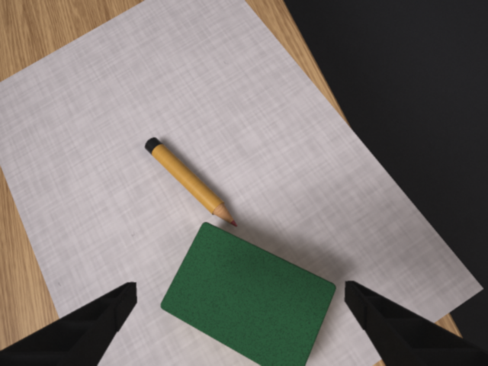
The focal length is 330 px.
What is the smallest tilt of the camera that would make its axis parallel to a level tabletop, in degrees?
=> 72 deg
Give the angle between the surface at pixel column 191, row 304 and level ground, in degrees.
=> 0 deg
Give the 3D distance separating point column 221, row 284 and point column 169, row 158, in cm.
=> 12.2 cm
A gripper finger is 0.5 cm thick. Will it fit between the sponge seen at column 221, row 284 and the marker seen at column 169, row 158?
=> yep
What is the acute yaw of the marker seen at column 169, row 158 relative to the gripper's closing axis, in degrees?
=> 45 deg
